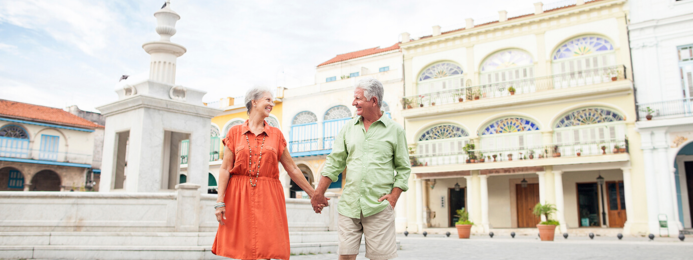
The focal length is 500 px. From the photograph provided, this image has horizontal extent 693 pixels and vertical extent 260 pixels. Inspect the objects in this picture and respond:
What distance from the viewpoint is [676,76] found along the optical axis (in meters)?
19.6

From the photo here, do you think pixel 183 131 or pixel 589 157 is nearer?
pixel 183 131

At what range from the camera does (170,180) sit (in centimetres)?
959

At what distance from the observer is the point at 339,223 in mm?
3433

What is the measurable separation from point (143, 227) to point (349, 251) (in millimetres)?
5291

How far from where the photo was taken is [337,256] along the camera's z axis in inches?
327

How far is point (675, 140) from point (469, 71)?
9264mm

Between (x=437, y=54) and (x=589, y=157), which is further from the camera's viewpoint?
(x=437, y=54)

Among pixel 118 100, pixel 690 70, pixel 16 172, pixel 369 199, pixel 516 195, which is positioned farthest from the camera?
pixel 16 172

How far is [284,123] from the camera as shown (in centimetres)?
3009

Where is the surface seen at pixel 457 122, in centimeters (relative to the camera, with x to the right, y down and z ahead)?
(544, -39, 2441)

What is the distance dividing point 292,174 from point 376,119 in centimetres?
80

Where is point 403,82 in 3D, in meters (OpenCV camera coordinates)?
(3.02, -2.53, 26.52)

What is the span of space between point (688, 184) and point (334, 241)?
59.6ft

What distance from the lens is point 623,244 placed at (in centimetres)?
1346

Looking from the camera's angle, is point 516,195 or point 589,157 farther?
point 516,195

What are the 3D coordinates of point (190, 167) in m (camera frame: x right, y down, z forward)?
(-2.87, 0.69, 9.31)

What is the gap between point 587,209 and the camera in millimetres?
22781

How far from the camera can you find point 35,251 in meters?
7.11

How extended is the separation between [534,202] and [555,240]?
7984mm

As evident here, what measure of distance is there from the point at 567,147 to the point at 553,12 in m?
6.14

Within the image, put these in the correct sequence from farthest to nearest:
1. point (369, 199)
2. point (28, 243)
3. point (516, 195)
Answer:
point (516, 195), point (28, 243), point (369, 199)

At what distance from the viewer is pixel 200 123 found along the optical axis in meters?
9.56
